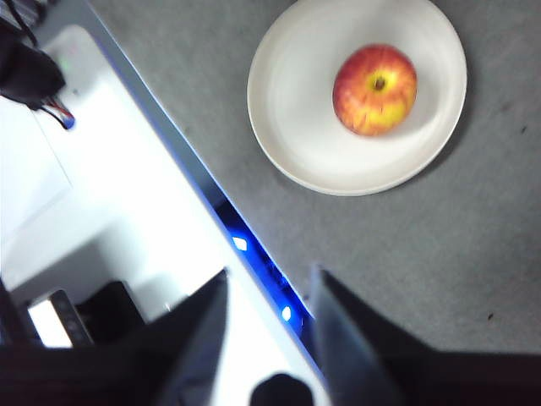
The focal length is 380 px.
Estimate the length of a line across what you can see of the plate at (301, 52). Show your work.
True size ~ 20.1 cm
Edge pixels: (247, 97), (464, 97)
Apparent size = 464 - 247 = 217 px
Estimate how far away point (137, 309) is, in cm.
41.1
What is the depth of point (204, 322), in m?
0.09
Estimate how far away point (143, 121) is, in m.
0.44
